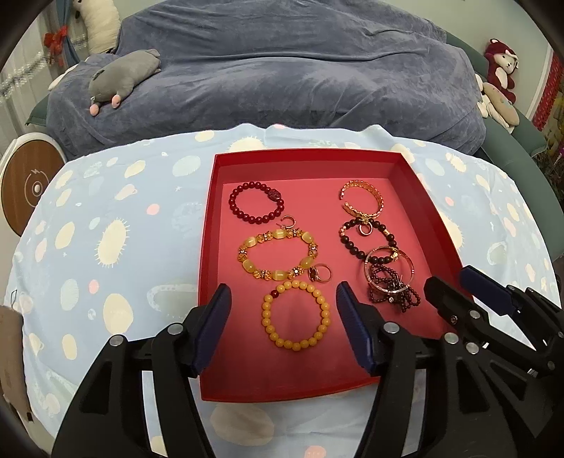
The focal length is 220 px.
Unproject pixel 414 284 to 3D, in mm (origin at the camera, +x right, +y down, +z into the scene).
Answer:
(143, 61, 199)

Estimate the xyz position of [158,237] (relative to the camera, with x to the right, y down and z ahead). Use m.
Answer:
(-0.143, 0.010, 0.222)

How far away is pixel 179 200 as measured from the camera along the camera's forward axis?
25.4 cm

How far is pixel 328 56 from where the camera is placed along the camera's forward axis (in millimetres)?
800

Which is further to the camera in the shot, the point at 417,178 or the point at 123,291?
the point at 417,178

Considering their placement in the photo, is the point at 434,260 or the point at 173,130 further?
the point at 173,130

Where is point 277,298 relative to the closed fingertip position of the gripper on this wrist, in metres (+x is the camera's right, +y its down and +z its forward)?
(-0.004, 0.029, 0.062)

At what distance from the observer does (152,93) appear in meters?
0.613

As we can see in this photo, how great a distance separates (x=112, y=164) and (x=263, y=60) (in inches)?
31.28

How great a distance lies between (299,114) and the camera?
69.7 centimetres

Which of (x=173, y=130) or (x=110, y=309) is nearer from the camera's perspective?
(x=110, y=309)

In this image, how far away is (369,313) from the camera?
0.084 meters

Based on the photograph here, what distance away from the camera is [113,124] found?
2.006 ft

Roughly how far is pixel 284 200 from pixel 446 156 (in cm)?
38.4

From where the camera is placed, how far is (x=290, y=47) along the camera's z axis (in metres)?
0.785

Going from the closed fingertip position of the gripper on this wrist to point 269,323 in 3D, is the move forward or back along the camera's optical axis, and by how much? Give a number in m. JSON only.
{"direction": "forward", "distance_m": 0.043}

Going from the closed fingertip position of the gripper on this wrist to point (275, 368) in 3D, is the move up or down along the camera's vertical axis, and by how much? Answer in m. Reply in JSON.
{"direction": "down", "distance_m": 0.082}

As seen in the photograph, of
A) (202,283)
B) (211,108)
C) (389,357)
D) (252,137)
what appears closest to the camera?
(389,357)

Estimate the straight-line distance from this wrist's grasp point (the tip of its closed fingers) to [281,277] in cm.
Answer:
6.9

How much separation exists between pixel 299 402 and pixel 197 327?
0.132 metres

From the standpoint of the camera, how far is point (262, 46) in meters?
0.778

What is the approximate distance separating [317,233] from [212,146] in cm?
22.0

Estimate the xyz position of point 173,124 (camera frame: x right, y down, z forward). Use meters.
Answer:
(-0.407, -0.389, 0.671)

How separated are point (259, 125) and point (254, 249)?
641 millimetres

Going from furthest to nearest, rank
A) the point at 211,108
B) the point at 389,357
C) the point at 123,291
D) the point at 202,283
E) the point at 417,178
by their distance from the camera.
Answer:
the point at 211,108 → the point at 417,178 → the point at 123,291 → the point at 202,283 → the point at 389,357

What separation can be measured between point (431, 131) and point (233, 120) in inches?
32.65

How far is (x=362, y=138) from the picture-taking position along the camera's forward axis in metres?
0.347
